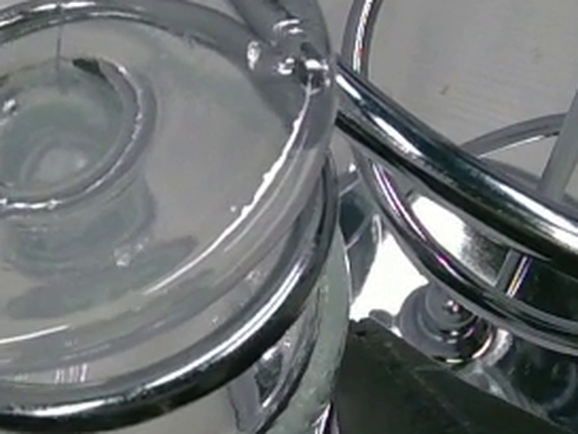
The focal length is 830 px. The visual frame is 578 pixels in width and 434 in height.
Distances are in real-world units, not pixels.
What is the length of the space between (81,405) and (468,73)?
31.5cm

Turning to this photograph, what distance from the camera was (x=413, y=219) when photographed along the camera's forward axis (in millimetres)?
156

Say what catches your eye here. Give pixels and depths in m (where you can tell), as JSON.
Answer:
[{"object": "small loop holder", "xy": [125, 13], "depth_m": 0.087}, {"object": "wine glass", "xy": [51, 142]}]

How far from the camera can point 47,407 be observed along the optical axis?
0.274 ft

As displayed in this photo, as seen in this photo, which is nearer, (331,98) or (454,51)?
(331,98)

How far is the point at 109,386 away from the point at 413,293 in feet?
0.73

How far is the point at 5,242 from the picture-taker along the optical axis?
7.9 centimetres

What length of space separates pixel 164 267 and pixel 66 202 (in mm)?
12

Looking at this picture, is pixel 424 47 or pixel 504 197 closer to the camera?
pixel 504 197

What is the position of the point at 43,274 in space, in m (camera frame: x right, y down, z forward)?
(-0.024, 0.006, 0.078)

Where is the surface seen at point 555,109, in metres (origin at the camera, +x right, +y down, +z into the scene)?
(0.109, -0.044, 0.362)

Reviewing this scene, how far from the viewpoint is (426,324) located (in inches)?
11.32

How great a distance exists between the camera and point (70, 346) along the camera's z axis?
75 mm

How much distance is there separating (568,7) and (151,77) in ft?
1.12

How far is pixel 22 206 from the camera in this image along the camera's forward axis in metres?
0.08

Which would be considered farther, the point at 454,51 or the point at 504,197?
the point at 454,51

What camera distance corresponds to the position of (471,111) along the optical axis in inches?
14.26

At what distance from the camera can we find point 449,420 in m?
0.10
